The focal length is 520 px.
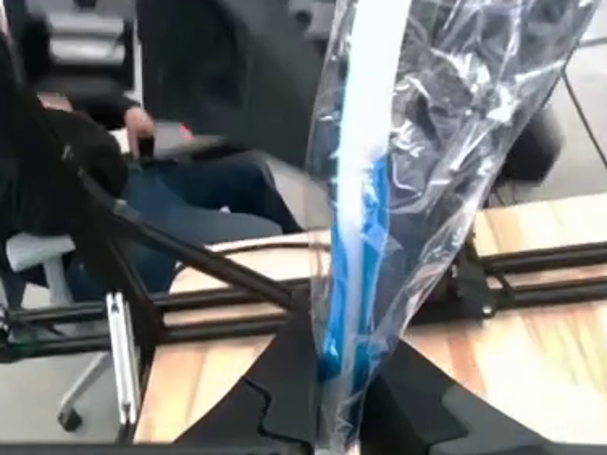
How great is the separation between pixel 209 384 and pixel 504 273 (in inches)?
15.16

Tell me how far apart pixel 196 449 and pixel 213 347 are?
64.8 centimetres

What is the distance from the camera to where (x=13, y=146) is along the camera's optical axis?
470 millimetres

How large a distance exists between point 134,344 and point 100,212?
0.657 ft

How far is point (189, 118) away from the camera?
14.6 centimetres

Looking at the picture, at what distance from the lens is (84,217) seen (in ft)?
1.73

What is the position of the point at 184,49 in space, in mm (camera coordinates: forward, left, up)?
(136, 31, 46)

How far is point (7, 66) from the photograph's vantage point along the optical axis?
1.437 ft

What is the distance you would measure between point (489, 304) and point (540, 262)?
3.81 inches

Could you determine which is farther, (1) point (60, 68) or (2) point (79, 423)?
(2) point (79, 423)

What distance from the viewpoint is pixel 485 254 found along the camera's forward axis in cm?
68.7

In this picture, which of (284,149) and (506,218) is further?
(506,218)

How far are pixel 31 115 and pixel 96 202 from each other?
0.336 ft

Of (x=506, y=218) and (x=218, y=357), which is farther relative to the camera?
(x=506, y=218)

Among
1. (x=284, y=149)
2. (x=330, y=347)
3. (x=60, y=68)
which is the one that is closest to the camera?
(x=330, y=347)

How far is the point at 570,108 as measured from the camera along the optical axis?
2443mm

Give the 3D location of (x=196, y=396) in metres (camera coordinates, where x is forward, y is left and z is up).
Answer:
(0.611, 0.128, -0.201)

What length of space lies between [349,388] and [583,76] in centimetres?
296.6

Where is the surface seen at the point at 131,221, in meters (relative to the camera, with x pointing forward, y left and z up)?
(0.541, 0.180, 0.006)

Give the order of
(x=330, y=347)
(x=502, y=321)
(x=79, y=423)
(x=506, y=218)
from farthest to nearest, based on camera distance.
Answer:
(x=79, y=423)
(x=506, y=218)
(x=502, y=321)
(x=330, y=347)

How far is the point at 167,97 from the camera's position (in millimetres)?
146

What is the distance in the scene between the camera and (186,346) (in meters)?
0.67

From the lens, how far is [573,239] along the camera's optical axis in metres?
0.68
